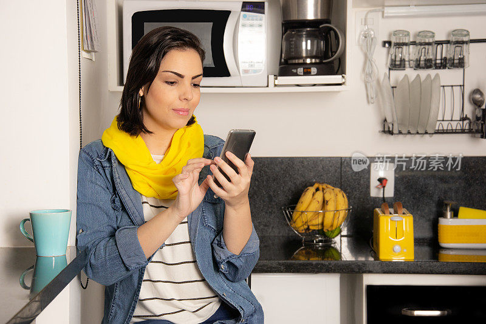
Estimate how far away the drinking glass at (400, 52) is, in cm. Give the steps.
Edges: (400, 29), (398, 70)
Physical size ≈ 16.9 cm
Size in the image = √((400 − 398)² + (70 − 29)²) = 41 px
Focal length ≈ 490 px
Depth = focal length × physical size ÷ size in the image = 490 × 16.9 ÷ 41 = 202.0 cm
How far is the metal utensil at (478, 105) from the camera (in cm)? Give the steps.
Edges: (473, 89), (481, 120)
Physical size ≈ 13.4 cm
Size in the image = √((481 − 473)² + (120 − 89)²) = 32 px
Depth = focal length × physical size ÷ size in the image = 490 × 13.4 ÷ 32 = 205.2 cm
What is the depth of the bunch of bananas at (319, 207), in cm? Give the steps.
Edges: (323, 183), (305, 233)
Physical size ≈ 20.6 cm
Size in the image = √((323 − 305)² + (233 − 183)²) = 53 px
Depth = focal length × physical size ÷ size in the image = 490 × 20.6 ÷ 53 = 190.5 cm
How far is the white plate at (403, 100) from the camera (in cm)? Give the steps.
Edges: (404, 75), (405, 133)
Physical size ≈ 24.1 cm
Size in the image = √((405 − 404)² + (133 − 75)²) = 58 px
Depth = focal length × physical size ÷ size in the image = 490 × 24.1 ÷ 58 = 203.6 cm
